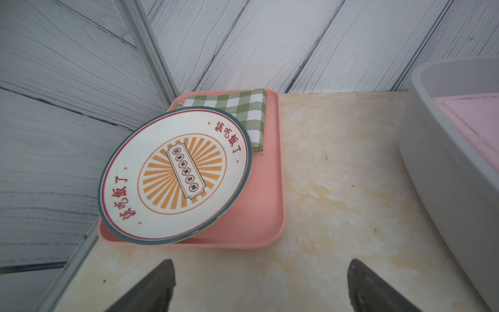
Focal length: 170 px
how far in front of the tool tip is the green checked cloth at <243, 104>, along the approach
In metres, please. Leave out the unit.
0.276
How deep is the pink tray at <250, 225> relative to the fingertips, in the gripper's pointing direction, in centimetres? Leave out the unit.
8.6
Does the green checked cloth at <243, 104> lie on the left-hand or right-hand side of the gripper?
left
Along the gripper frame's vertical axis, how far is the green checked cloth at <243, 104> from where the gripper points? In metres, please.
up: 0.033
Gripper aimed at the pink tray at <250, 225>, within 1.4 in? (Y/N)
N
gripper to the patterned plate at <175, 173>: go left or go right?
left
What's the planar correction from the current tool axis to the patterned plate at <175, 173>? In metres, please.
left: 0.109; down: 0.033
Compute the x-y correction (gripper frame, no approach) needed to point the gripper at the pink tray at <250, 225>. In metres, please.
left: 0.005; down: 0.061
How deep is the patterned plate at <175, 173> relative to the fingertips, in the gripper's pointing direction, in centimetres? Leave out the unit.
14.8
